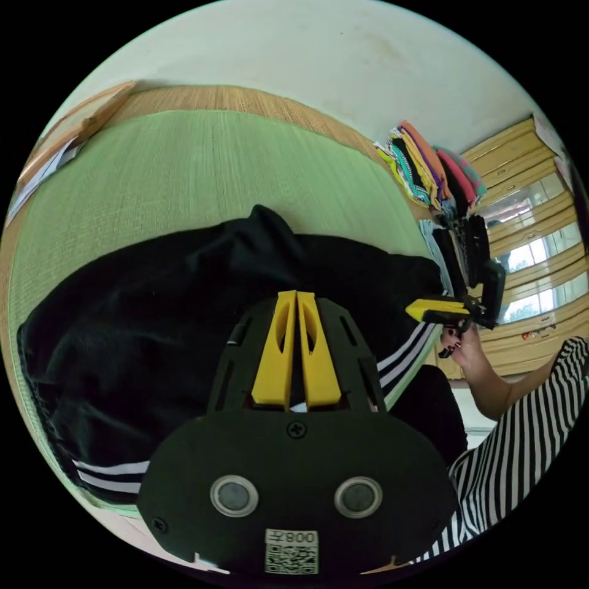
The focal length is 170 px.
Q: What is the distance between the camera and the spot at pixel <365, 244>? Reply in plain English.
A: It's 33.0 cm away.
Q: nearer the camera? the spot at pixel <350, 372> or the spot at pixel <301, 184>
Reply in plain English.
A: That would be the spot at pixel <350, 372>.
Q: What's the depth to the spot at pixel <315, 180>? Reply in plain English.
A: Looks like 30.7 cm.
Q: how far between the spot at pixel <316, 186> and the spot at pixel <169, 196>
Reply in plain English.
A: My estimate is 26.9 cm.
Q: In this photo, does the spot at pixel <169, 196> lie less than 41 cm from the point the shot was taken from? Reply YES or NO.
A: YES
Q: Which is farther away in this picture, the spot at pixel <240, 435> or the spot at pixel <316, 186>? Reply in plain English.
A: The farther one is the spot at pixel <316, 186>.
